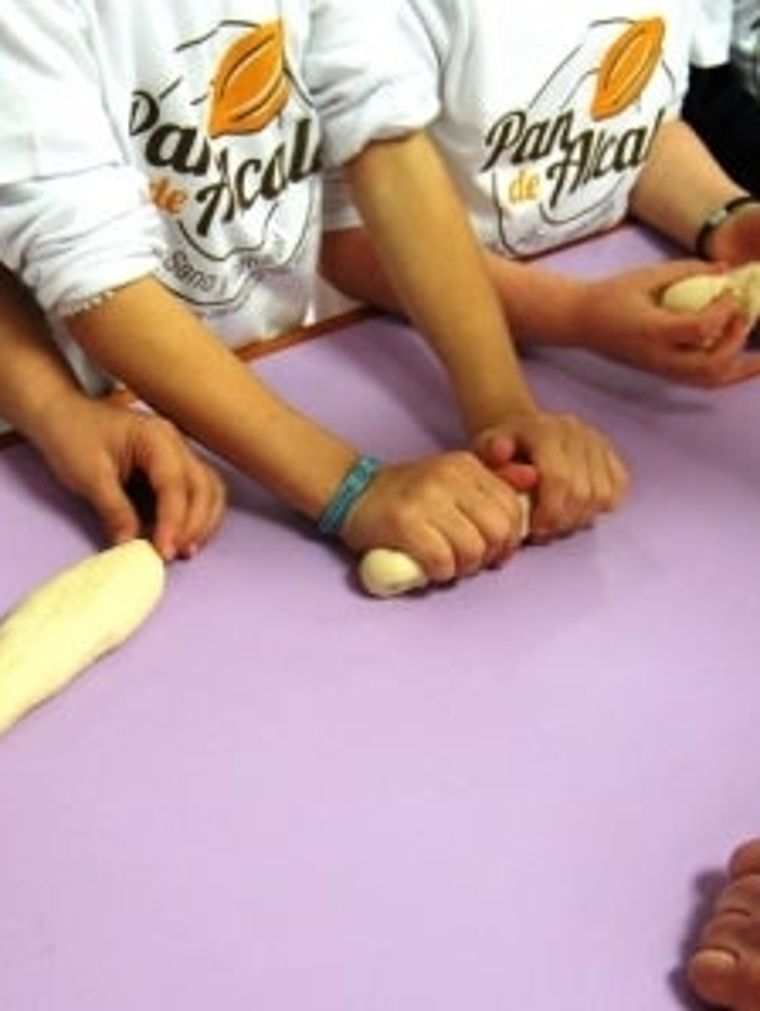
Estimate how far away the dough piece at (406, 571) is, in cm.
72.3
